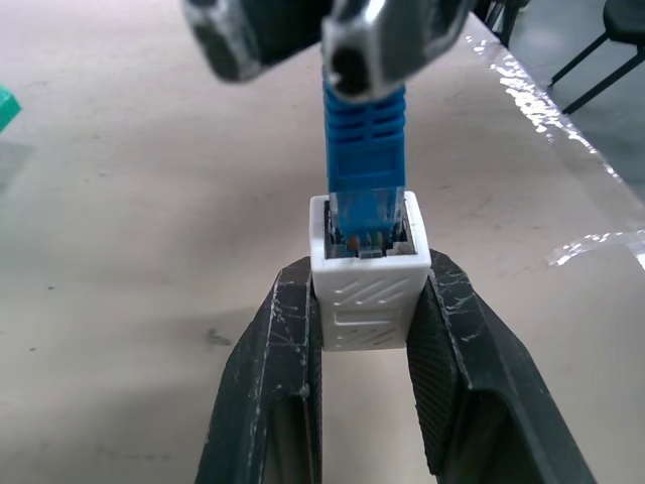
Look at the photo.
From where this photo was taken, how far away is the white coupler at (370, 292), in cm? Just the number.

7.7

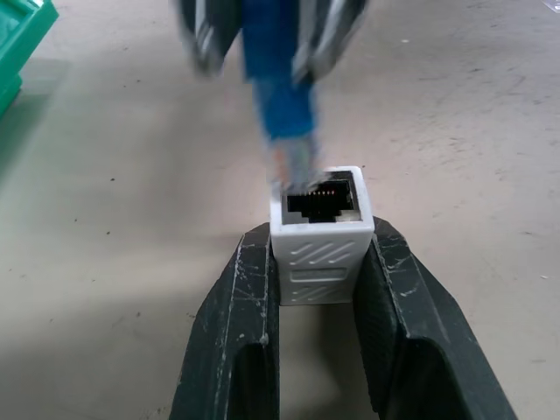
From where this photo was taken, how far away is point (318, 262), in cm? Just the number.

7.6

